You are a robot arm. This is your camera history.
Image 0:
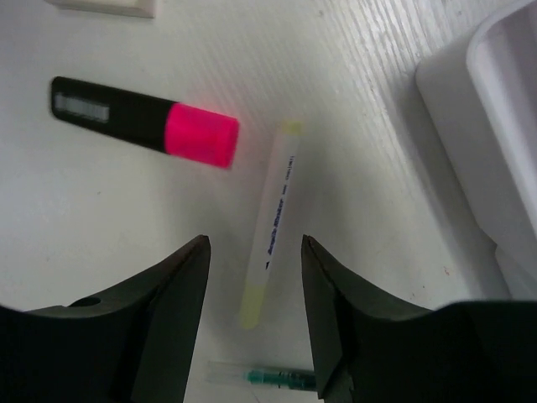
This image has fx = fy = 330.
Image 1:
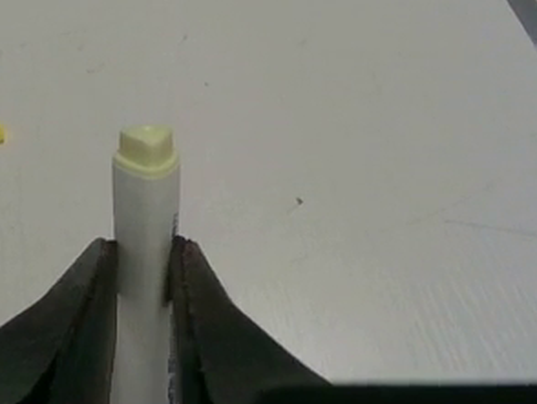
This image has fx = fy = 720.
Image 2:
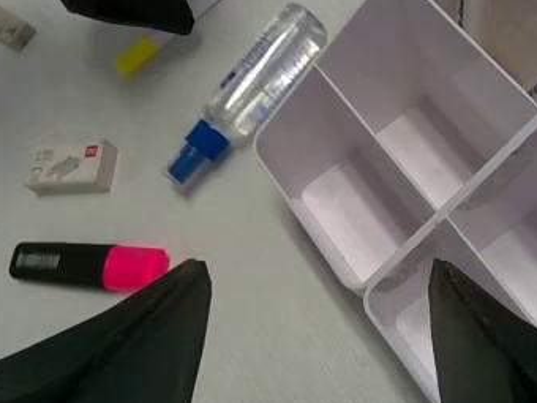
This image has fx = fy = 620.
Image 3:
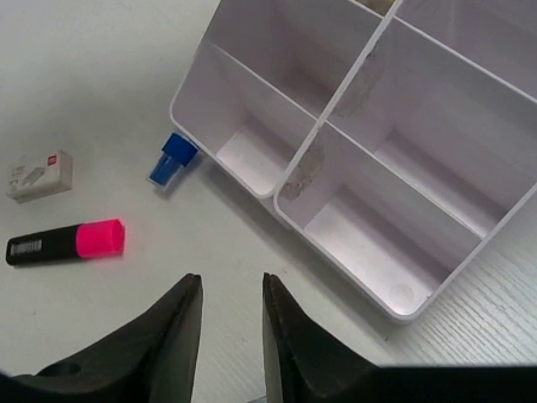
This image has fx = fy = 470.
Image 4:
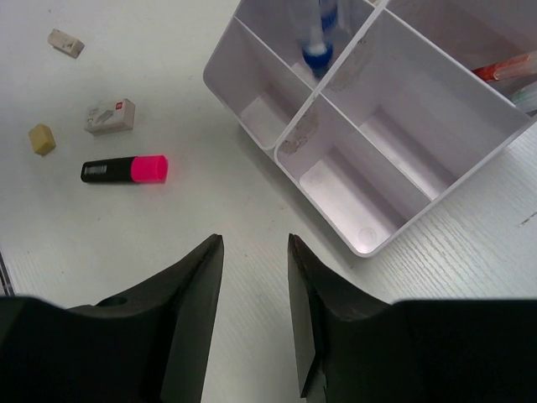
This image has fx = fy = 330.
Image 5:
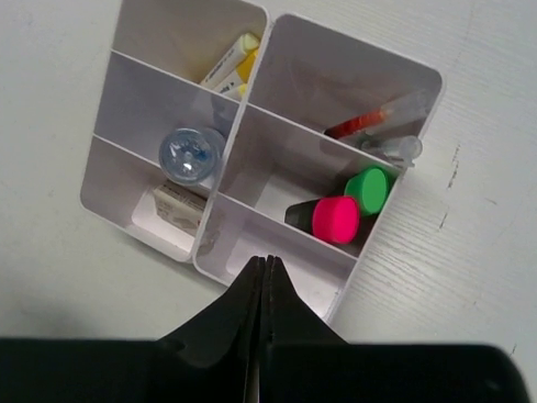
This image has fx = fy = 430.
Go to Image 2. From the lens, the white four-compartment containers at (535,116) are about 215 millimetres away.
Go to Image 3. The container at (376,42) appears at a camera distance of 221 millimetres.
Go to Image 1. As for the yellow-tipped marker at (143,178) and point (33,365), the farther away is the yellow-tipped marker at (143,178).
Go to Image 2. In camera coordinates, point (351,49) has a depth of 286 millimetres.
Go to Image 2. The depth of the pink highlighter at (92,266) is 379 millimetres.
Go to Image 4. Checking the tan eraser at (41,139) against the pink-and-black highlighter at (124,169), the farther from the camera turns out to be the tan eraser.
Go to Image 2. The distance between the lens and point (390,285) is 265 millimetres.
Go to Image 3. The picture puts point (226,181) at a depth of 347 millimetres.
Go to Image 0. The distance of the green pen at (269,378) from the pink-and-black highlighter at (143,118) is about 174 millimetres.
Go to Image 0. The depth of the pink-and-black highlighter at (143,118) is 165 millimetres.
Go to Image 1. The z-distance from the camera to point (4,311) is 323 millimetres.
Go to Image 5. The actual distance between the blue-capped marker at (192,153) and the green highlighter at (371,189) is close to 98 millimetres.
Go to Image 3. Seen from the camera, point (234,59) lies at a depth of 266 millimetres.
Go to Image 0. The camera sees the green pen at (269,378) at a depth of 211 millimetres.
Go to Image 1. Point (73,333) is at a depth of 93 millimetres.
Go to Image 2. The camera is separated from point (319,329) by 333 millimetres.
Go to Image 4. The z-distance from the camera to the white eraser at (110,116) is 358 millimetres.
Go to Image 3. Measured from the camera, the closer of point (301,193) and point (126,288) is point (301,193).
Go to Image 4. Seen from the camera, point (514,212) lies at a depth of 236 millimetres.
